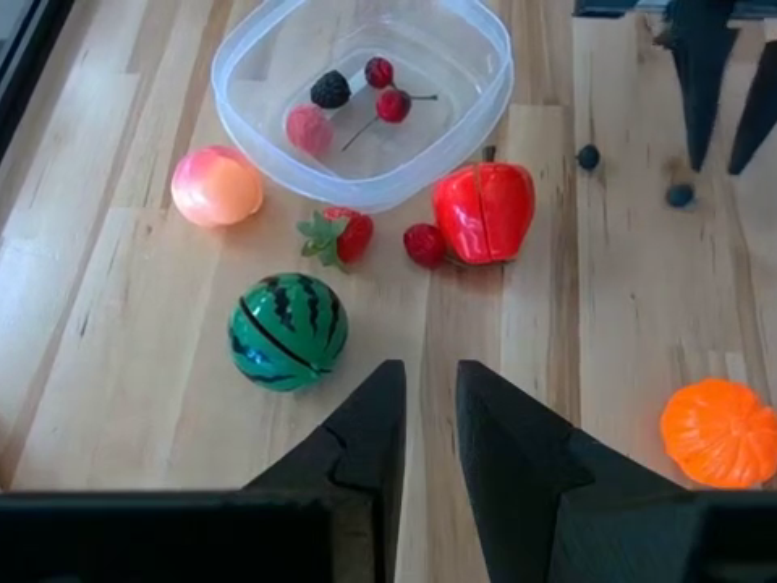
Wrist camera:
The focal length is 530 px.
(1) If the peach ball at 216,185 tows the strawberry at 340,238 behind it, which way is the pair heading in the image, right or left? Answer in JSON.
Solution: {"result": "left"}
(2) To put a marker next to the strawberry at 340,238 on the side nearest the peach ball at 216,185, should it go on the left or right of the strawberry at 340,238 in the photo? Answer in JSON.
Solution: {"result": "left"}
